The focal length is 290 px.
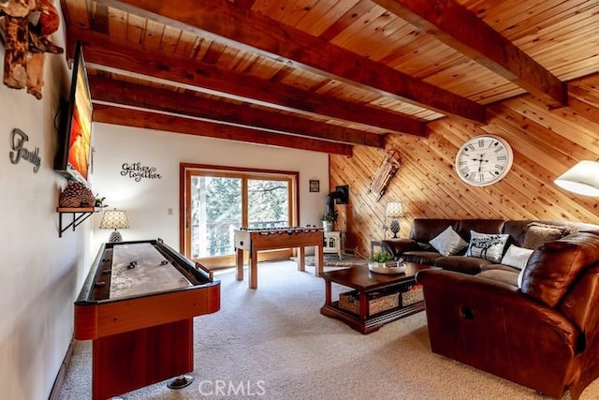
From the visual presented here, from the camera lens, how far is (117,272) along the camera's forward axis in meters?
2.06

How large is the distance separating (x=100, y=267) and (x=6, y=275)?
1240mm

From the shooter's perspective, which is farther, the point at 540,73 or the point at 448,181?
the point at 448,181

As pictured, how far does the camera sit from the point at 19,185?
3.94 ft

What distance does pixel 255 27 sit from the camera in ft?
6.95

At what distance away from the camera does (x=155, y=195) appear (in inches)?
196

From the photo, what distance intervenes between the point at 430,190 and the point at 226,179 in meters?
3.77

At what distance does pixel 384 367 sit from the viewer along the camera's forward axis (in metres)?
2.14

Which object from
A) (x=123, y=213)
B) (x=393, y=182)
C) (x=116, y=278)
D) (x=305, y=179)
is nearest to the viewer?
(x=116, y=278)

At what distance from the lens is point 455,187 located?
471 cm

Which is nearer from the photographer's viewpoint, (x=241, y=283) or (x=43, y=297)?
(x=43, y=297)

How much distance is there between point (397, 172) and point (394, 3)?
4.23 meters

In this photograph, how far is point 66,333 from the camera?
2.24m

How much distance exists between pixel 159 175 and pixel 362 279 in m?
3.85

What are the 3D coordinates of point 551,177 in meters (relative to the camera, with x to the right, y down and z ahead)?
(3.18, -0.28, 3.71)

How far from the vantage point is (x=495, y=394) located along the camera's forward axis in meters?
1.82

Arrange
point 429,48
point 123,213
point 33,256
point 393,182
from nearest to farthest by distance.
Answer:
point 33,256
point 429,48
point 123,213
point 393,182

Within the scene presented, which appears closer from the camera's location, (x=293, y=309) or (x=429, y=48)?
(x=429, y=48)

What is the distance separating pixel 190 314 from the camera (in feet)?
5.05

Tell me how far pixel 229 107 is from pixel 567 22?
3565 millimetres

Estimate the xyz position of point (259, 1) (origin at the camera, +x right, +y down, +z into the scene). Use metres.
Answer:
(-0.27, -1.37, 2.03)

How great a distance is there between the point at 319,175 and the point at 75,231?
5.09 m

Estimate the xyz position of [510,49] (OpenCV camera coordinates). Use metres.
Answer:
(1.86, -1.33, 2.59)
